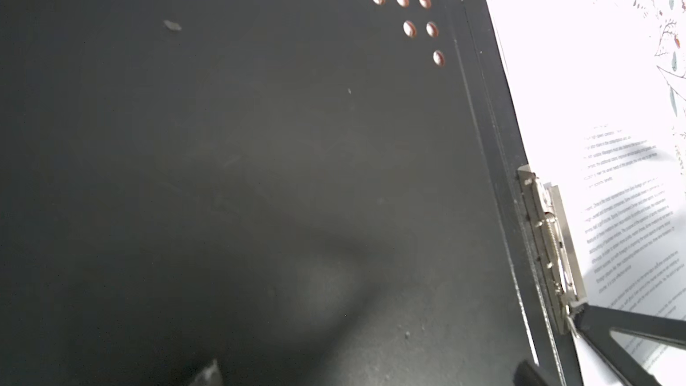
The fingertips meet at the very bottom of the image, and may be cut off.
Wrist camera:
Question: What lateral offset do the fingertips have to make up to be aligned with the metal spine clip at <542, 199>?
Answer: 11.1 cm to the right

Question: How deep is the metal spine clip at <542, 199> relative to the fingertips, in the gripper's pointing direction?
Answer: 10.5 cm

